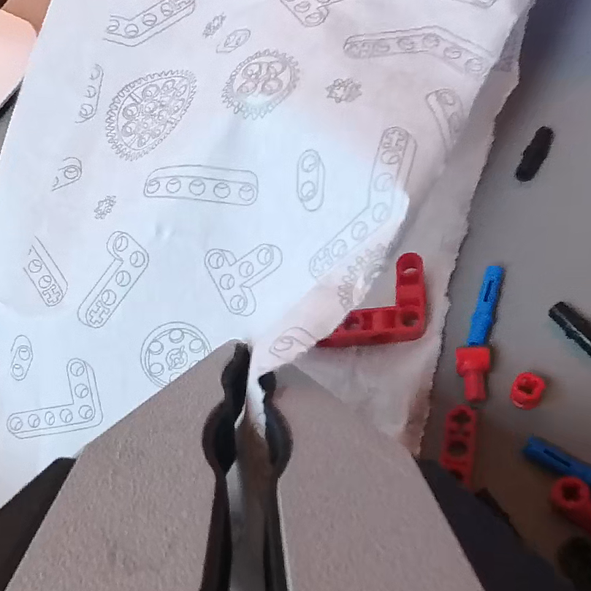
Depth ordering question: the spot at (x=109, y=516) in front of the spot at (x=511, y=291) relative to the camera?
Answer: yep
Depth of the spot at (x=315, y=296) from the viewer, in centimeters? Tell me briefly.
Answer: Roughly 13.2 cm from the viewpoint.
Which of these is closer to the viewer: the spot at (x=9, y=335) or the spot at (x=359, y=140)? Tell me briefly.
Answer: The spot at (x=359, y=140).
